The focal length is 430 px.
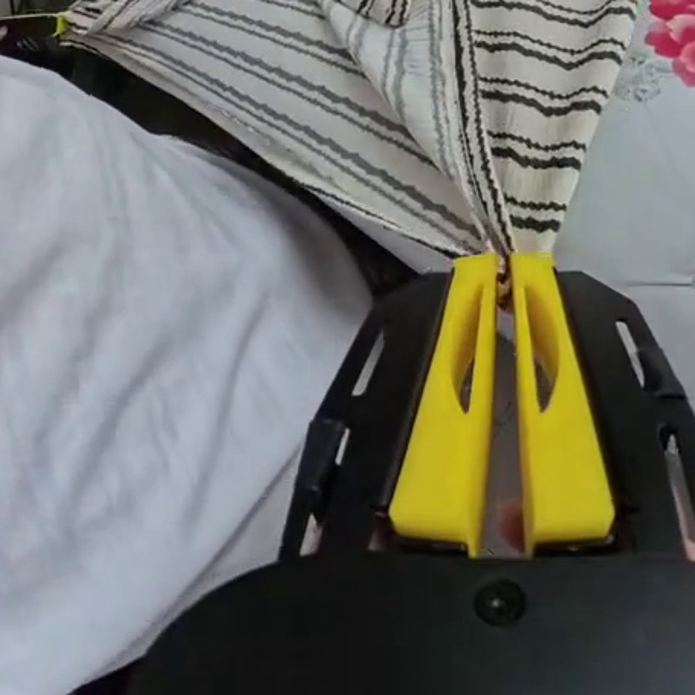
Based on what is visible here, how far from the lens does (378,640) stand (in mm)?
49

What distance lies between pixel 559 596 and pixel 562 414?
0.034 meters

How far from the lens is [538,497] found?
0.061 m

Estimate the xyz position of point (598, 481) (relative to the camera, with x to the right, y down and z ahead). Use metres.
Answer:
(0.038, 0.023, 0.059)

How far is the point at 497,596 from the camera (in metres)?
0.050

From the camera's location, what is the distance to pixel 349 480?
0.074 m

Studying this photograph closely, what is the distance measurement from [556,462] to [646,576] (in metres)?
0.025

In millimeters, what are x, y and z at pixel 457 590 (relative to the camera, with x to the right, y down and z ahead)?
(12, 31, 50)

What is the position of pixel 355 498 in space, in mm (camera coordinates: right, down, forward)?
(0, 25, 71)

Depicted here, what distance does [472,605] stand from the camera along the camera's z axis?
0.158 ft

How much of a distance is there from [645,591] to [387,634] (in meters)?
0.033

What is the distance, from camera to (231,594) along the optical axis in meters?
0.058

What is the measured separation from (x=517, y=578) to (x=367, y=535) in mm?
25

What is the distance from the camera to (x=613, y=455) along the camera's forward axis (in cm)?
6.1

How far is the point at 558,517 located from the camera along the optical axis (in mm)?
58

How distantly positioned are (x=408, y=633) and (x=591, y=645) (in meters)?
0.022

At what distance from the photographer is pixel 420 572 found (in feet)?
0.175
